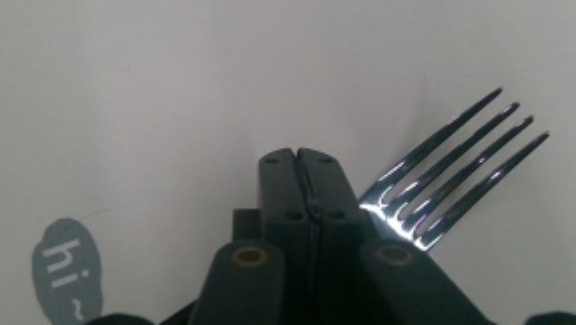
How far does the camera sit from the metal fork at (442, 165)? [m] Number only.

0.136

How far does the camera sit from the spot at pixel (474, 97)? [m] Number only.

0.142

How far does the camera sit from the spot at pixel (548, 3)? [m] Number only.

0.151

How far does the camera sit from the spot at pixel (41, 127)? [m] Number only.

0.121

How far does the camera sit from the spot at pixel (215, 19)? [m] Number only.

0.135

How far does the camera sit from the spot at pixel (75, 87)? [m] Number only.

0.125

